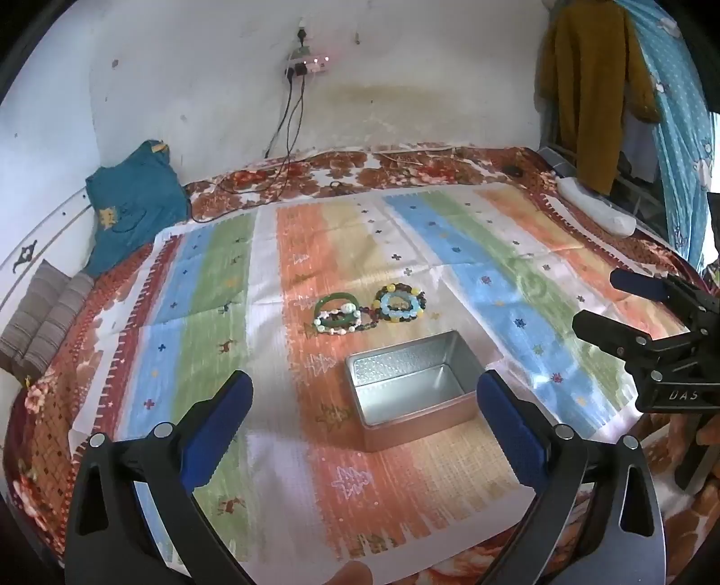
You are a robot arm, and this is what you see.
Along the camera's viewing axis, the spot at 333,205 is 75.5 cm out.
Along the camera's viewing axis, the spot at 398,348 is 31.2 cm out.
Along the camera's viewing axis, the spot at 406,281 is 49.4 cm out.
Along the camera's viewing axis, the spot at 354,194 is 83.0 cm out.
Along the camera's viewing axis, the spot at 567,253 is 58.5 cm out.
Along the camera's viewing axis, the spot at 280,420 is 29.5 cm out.
